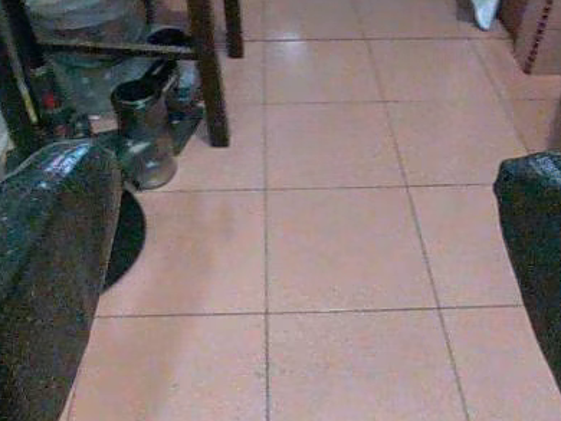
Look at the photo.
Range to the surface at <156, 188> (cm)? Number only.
111

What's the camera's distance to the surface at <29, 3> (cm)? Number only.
98

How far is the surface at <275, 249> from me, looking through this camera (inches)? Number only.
40

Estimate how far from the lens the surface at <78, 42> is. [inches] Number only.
40

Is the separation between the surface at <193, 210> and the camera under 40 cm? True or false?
false

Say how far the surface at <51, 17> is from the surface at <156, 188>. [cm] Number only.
36

